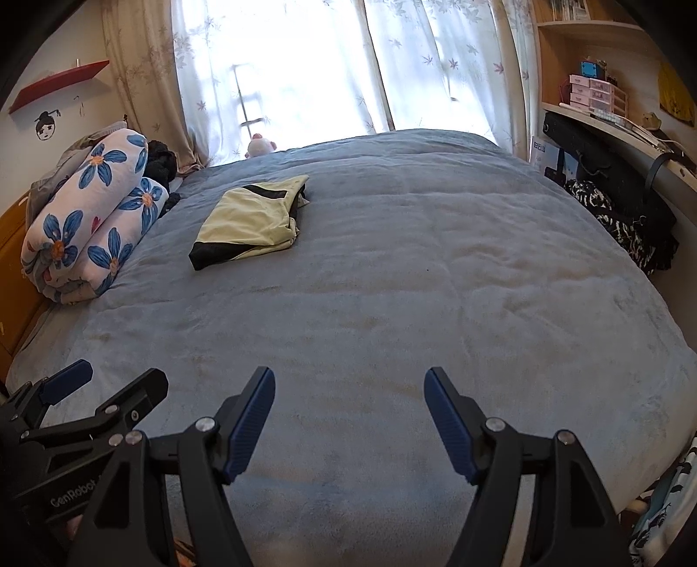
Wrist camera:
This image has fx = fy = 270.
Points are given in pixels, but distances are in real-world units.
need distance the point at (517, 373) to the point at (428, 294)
0.176 m
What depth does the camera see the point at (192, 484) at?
0.048 m
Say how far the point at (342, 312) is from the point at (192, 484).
0.344 m
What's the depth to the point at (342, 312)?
0.389 m
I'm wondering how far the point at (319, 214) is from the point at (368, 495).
0.581 m
